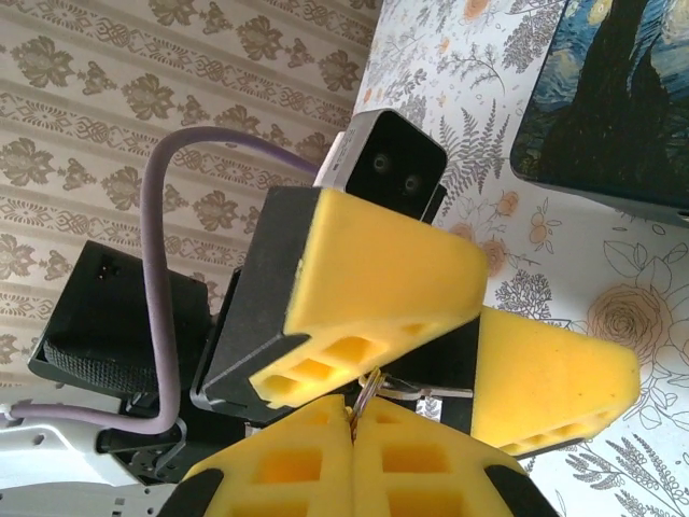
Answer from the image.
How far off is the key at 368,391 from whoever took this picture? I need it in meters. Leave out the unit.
0.089

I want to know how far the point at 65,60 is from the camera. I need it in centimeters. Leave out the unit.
58.8

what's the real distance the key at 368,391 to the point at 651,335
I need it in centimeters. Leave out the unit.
16.6

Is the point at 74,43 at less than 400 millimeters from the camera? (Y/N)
N

